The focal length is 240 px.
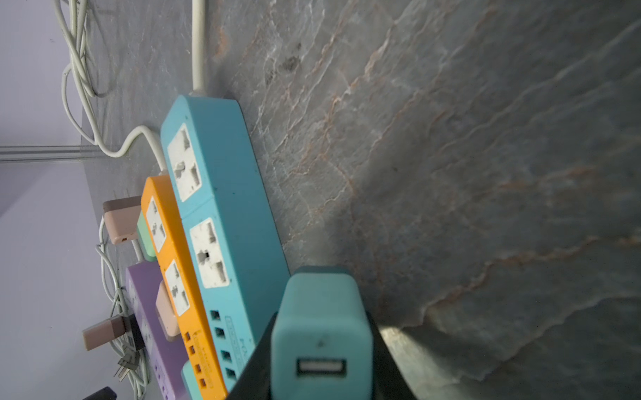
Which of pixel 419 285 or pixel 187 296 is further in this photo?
pixel 187 296

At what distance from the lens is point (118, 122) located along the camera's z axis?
339 millimetres

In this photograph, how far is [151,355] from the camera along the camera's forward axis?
277 mm

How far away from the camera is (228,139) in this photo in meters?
0.13

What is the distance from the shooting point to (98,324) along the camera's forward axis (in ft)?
1.21

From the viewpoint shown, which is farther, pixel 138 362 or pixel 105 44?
pixel 138 362

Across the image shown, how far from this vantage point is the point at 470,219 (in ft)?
0.24

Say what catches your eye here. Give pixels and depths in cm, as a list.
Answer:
- blue strip (219, 221): 11.6 cm
- teal plug (322, 338): 6.0 cm

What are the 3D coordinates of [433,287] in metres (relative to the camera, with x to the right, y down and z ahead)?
(0.040, 0.029, 0.086)

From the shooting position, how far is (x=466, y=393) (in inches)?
3.34

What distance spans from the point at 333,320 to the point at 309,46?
0.332ft

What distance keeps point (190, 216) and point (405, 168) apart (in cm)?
12.0

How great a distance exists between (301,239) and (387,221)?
5.0 centimetres

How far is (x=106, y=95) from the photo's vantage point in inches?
14.47

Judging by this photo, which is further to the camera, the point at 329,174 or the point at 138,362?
the point at 138,362

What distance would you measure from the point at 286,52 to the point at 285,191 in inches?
2.51

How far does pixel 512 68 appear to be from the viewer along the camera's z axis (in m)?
0.06

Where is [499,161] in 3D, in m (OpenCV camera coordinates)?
(0.051, -0.010, 0.067)
